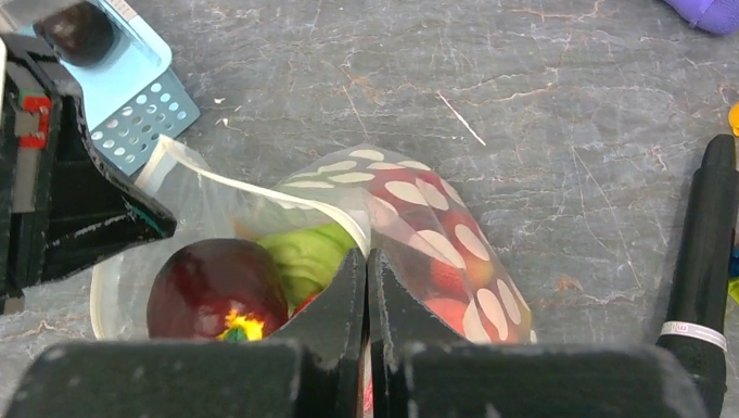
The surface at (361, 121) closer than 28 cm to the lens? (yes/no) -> No
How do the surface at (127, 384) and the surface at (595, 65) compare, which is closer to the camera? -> The surface at (127, 384)
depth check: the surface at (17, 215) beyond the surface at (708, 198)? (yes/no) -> No
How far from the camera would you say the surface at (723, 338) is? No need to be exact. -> ~31 cm
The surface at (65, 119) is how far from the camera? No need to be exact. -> ~18 cm
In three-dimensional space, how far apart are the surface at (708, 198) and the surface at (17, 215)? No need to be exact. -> ~43 cm
